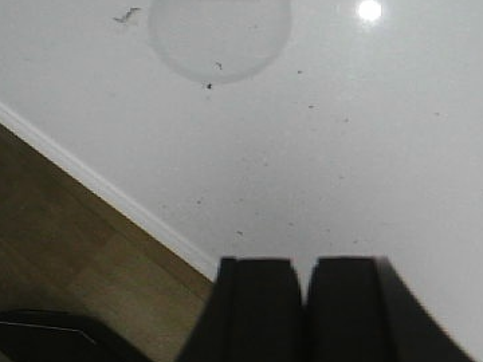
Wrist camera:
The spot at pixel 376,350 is 28.2 centimetres above the table.
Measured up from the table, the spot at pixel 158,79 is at 0.0 centimetres.
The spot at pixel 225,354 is 28.4 centimetres above the table.
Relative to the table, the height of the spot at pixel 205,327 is 27.9 centimetres.
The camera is 37.9 centimetres above the table.
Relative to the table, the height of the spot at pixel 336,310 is 27.4 centimetres.
